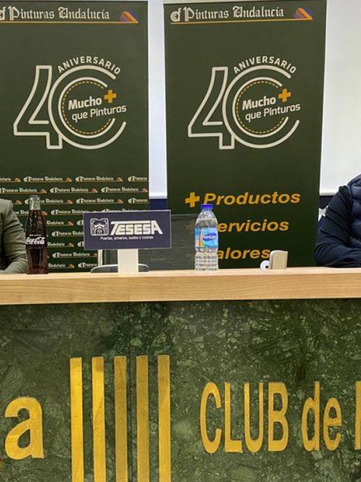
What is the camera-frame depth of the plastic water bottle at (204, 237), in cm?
145.2
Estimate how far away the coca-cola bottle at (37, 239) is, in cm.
189.3
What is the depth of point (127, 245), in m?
1.361
